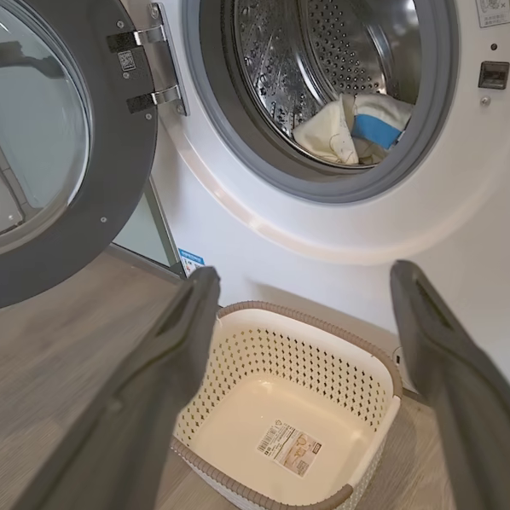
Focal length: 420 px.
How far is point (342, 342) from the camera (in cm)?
55.9
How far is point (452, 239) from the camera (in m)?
0.425
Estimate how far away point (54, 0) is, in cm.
41.2
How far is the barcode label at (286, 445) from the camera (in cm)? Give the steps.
Actual span ~ 7.4 cm
Edge pixels: (266, 433), (312, 461)
Span in pixels = sqrt((312 - 266)**2 + (461 - 433)**2) = 54 px
Depth = focal length * actual span / span in pixels = 420 * 7.4 / 54 = 57.6 cm
